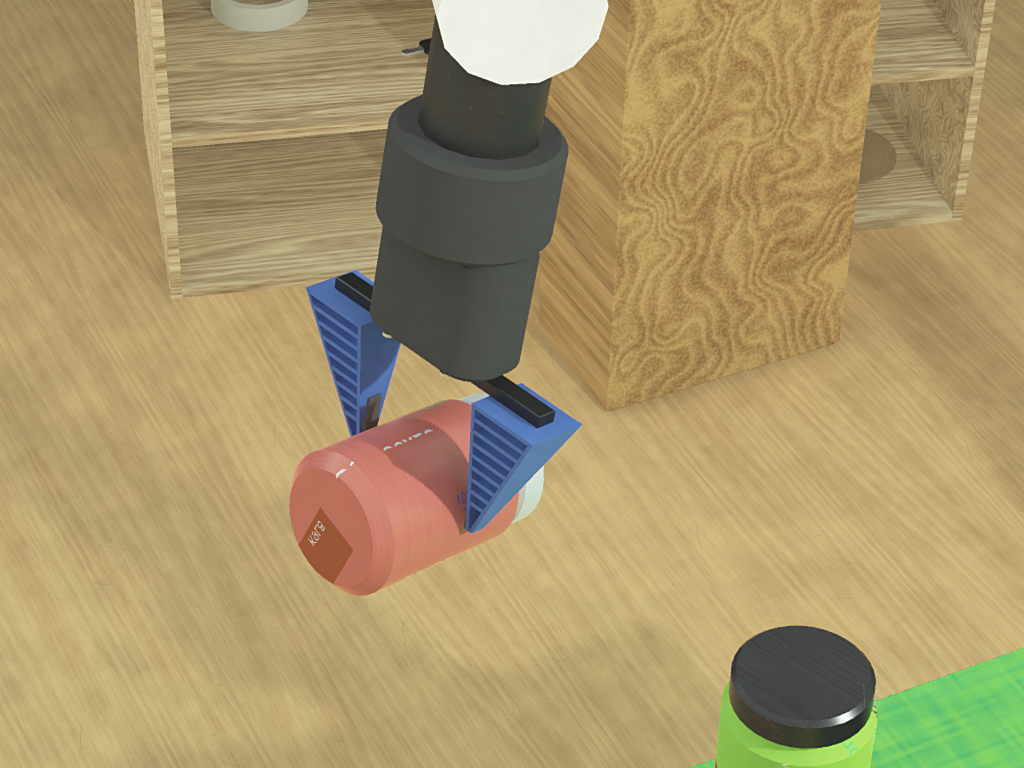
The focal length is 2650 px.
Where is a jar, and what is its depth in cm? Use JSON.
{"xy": [798, 703], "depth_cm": 100.2}
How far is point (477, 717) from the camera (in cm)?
204.1
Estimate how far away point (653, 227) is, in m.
2.23
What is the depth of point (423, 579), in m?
2.16
